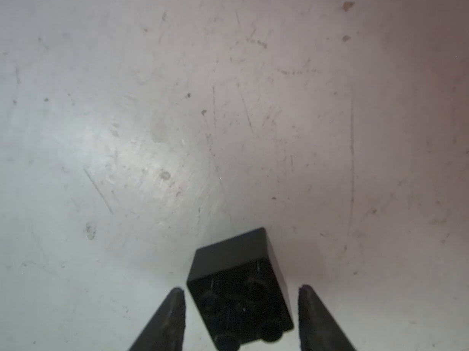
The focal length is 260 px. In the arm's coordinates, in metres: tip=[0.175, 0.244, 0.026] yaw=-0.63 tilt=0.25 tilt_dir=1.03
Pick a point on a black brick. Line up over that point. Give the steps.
Black brick: pixel (238, 270)
Spot straight below the gripper: (246, 301)
Offset right in the image ≈ -0.003 m
Offset up in the image ≈ 0.014 m
Image right, in the arm's axes = (cos(yaw), sin(yaw)) = (cos(-0.63), sin(-0.63)) = (0.808, -0.589)
Image up, in the arm's axes = (-sin(yaw), cos(yaw)) = (0.589, 0.808)
Move = offset right × image right + offset up × image up = -0.003 × (0.808, -0.589) + 0.014 × (0.589, 0.808) = (0.006, 0.013) m
Target = tip + move = (0.175, 0.244) + (0.006, 0.013) = (0.181, 0.257) m
Distance to move = √(0.006² + 0.013²) = 0.014 m
Lined up before the move (within 0.02 m)? 0.014 < 0.02, so yes
